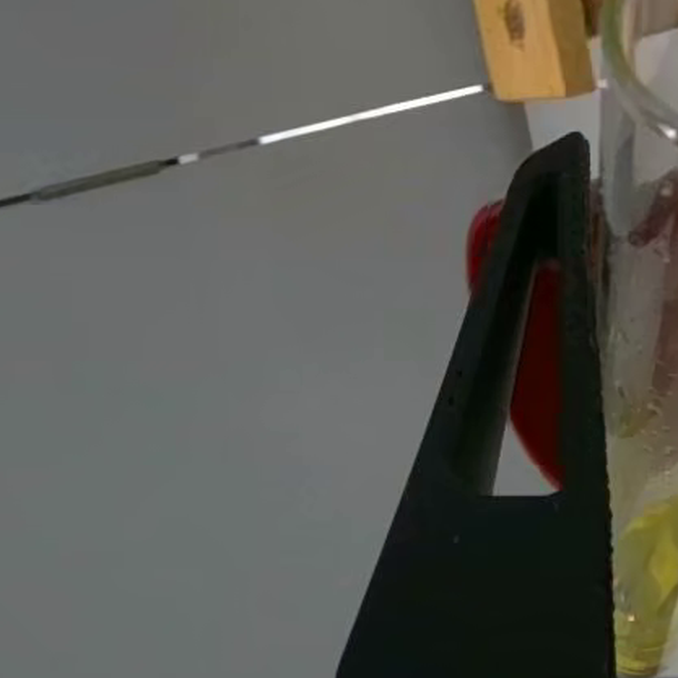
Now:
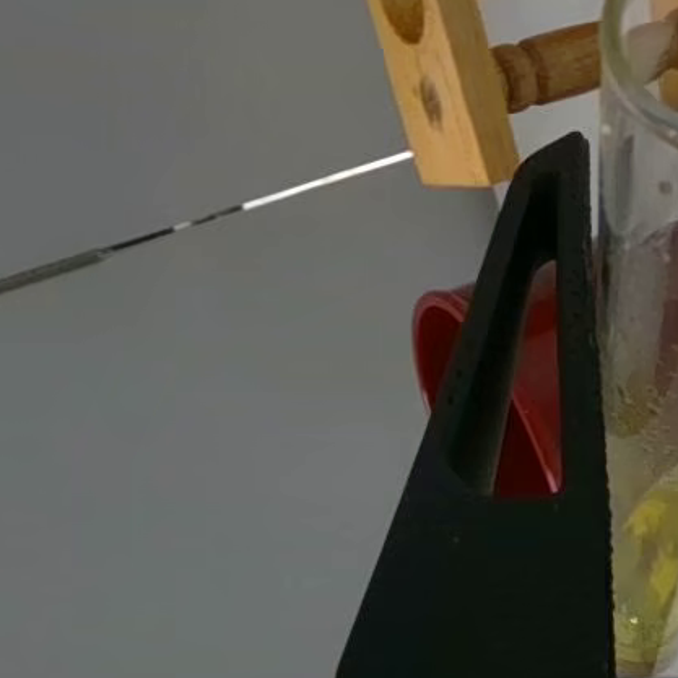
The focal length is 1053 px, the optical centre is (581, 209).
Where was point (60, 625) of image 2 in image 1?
[101, 512]
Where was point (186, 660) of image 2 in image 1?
[214, 555]
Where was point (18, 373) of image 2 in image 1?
[77, 272]
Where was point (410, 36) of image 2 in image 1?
out of view
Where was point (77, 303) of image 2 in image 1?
[135, 210]
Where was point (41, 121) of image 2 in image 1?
[112, 35]
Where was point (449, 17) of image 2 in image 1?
out of view
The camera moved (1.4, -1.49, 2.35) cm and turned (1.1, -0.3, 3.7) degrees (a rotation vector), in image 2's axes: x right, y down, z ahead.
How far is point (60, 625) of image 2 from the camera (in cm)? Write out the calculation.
Same point in image 1: (101, 512)
Lens distortion: small
Corrected for the turn = (101, 512) rotated by (-1.1, 0.3, -3.7) degrees = (126, 564)
Shift in x = 126 − 60 = 66 px
Pixels from centre = 126 − 581 = -455 px
Depth = (focal length × move right − pixels from centre × move ahead) ÷ shift = (1053 × 1.4 − (-455) × 2.35) ÷ 66 = (1474.2 − (-1069.25)) ÷ 66 = 2543.45 ÷ 66 = 38.5 cm
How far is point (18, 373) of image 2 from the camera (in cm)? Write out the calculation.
Same point in image 1: (77, 272)
Lens distortion: small
Corrected for the turn = (77, 272) rotated by (-1.1, 0.3, -3.7) degrees = (89, 324)
Shift in x = 89 − 18 = 71 px
Pixels from centre = 89 − 581 = -492 px
Depth = (focal length × move right − pixels from centre × move ahead) ÷ shift = (1053 × 1.4 − (-492) × 2.35) ÷ 71 = (1474.2 − (-1156.2)) ÷ 71 = 2630.4 ÷ 71 = 37.0 cm
